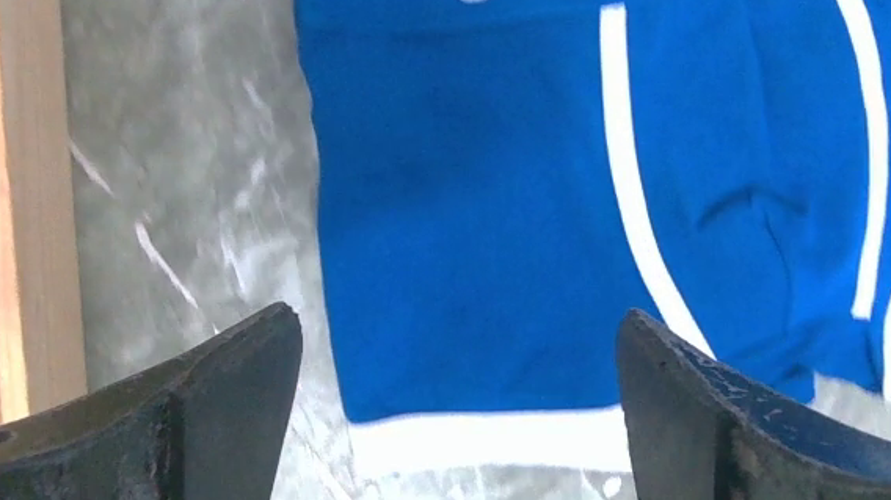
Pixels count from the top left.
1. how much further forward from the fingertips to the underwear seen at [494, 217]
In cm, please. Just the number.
7.3
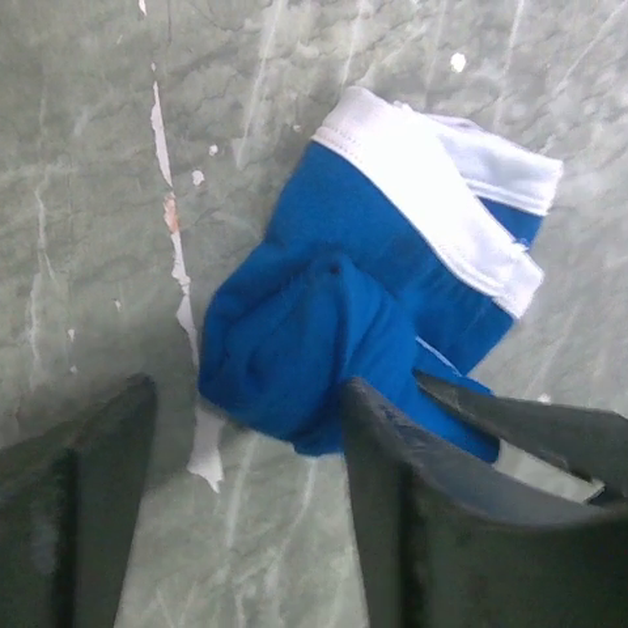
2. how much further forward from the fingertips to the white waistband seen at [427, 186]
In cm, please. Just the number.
4.8
